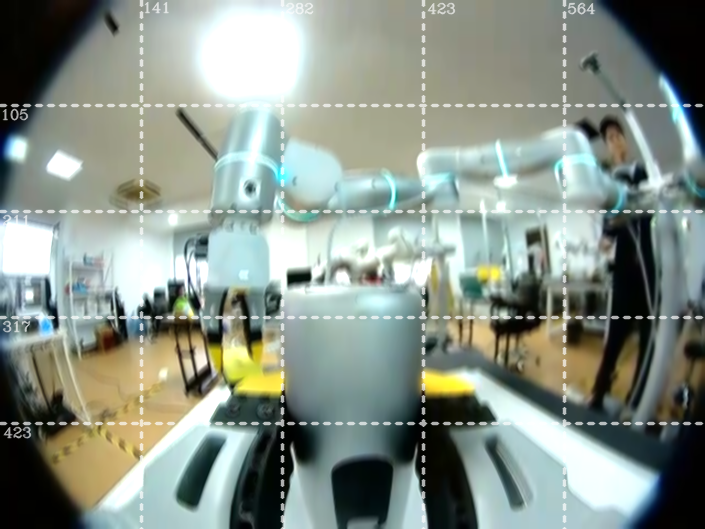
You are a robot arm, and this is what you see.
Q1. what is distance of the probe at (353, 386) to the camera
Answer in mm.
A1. Close to 64 millimeters.

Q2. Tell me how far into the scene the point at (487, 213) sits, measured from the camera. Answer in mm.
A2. It's roughly 4347 millimeters from the lens.

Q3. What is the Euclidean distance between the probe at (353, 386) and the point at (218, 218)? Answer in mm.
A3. I get 285 millimeters.

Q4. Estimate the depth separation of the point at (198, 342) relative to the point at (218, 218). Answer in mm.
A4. By about 2786 millimeters.

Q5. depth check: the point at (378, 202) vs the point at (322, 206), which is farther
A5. The point at (378, 202).

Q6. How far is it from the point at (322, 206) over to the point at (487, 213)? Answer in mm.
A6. About 5015 millimeters.

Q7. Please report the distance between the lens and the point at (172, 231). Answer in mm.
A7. I'd say 4331 millimeters.

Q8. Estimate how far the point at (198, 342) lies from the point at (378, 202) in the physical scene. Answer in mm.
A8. 3902 millimeters

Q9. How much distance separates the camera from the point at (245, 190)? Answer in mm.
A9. Looks like 255 millimeters.

